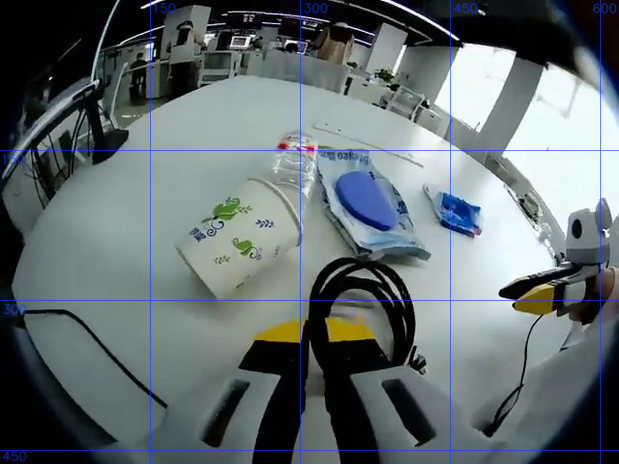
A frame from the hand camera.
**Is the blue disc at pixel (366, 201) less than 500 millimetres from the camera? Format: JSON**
{"result": true}

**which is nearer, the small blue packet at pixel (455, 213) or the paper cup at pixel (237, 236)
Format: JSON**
{"result": "paper cup"}

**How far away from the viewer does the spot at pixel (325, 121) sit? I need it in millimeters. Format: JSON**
{"result_mm": 464}

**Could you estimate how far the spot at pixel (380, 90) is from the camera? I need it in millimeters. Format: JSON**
{"result_mm": 2444}

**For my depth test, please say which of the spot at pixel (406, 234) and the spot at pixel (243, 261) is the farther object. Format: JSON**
{"result": "spot at pixel (406, 234)"}

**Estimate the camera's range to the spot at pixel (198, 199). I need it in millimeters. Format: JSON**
{"result_mm": 205}

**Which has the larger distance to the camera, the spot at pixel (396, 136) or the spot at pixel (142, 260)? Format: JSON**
{"result": "spot at pixel (396, 136)"}

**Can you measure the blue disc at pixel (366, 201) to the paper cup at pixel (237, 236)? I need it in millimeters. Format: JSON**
{"result_mm": 183}

